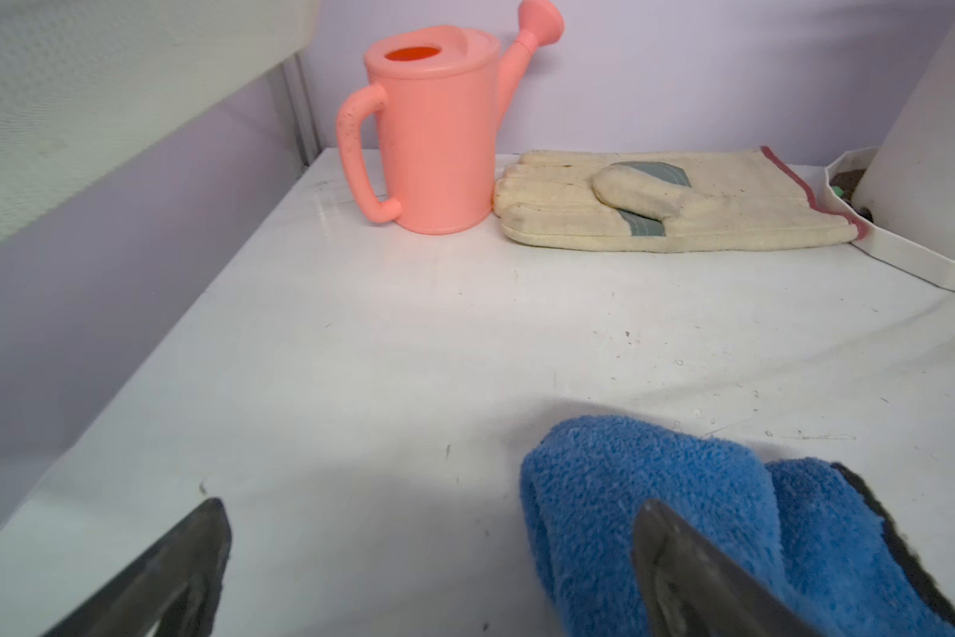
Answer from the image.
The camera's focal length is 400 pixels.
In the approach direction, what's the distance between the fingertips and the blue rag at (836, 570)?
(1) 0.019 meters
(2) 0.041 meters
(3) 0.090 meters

1

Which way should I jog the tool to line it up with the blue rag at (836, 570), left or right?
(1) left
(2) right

2

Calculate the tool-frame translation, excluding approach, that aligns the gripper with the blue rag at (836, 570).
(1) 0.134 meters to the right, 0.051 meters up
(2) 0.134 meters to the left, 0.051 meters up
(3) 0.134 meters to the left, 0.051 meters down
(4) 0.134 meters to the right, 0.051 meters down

4

